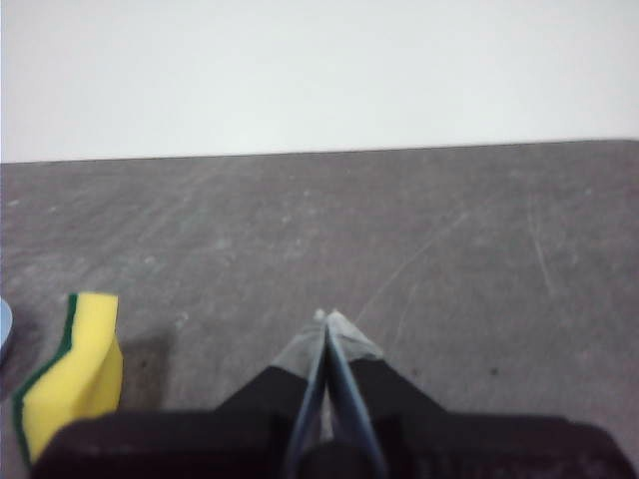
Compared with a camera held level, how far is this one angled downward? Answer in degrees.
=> ~28 deg.
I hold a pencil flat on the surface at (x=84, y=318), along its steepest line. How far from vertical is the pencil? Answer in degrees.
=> ~78 deg.
